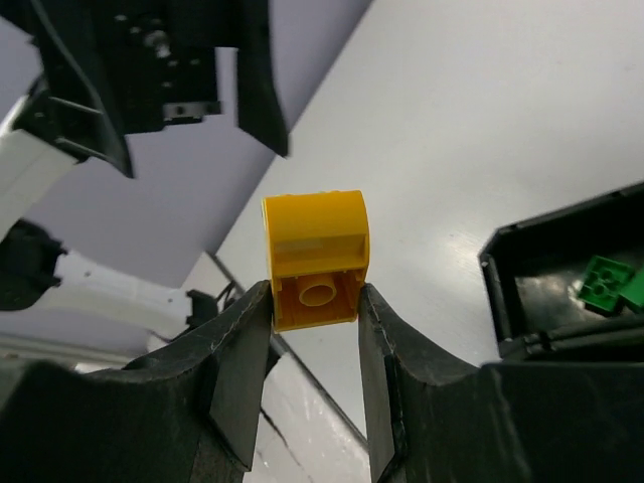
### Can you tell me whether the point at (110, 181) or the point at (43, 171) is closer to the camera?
the point at (43, 171)

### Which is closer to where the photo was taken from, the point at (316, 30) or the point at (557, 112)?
Looks like the point at (557, 112).

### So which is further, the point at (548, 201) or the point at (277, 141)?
The point at (548, 201), I'd say.

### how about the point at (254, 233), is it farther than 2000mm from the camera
no

